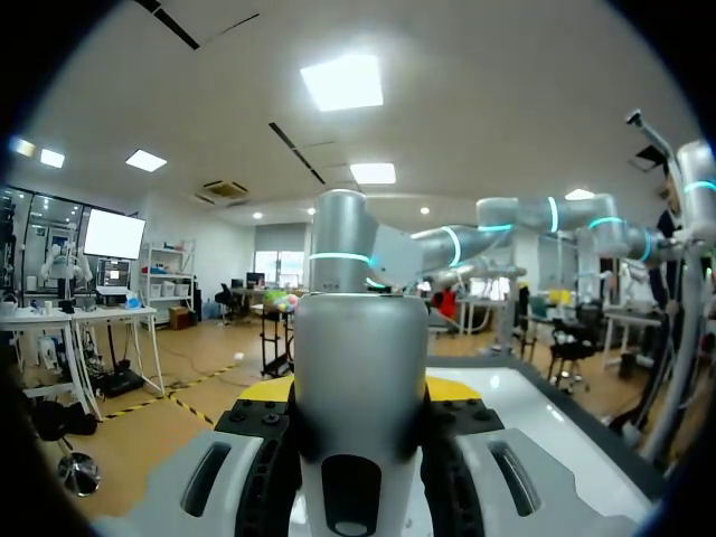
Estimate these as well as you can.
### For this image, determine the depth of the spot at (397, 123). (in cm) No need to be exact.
206 centimetres

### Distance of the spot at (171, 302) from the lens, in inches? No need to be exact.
137 inches

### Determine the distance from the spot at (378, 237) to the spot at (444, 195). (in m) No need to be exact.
3.91 metres

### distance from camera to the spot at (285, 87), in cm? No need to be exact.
148 centimetres

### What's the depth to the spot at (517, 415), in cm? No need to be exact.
35 centimetres

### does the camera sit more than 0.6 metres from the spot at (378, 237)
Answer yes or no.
no

